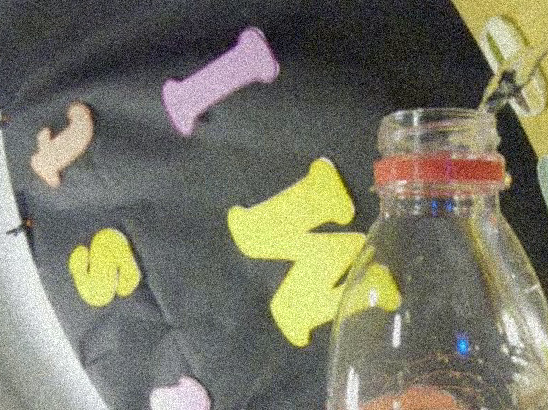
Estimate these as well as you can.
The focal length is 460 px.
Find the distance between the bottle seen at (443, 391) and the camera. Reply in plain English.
The bottle seen at (443, 391) sits 8.3 cm from the camera.

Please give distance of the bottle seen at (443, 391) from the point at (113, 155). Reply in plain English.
Going straight from the bottle seen at (443, 391) to the point at (113, 155) covers 119.3 cm.

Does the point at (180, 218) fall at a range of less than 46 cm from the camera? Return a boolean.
false

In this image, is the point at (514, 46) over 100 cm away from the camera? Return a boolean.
false

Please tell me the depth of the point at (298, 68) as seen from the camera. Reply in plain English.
The distance from the camera to the point at (298, 68) is 92.0 cm.

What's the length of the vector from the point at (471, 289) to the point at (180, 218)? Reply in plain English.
The vector from the point at (471, 289) to the point at (180, 218) has a length of 101.9 cm.

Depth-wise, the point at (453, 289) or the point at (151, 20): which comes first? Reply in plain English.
The nearer to the camera, of the point at (453, 289) and the point at (151, 20), is the point at (453, 289).

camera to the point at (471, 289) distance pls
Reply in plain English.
The range from the camera to the point at (471, 289) is 8.9 cm.

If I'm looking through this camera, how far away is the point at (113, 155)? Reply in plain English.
The camera's distance to the point at (113, 155) comes out to 116.2 cm.

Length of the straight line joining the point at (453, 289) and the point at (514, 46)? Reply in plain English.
The point at (453, 289) and the point at (514, 46) are 54.4 cm apart.

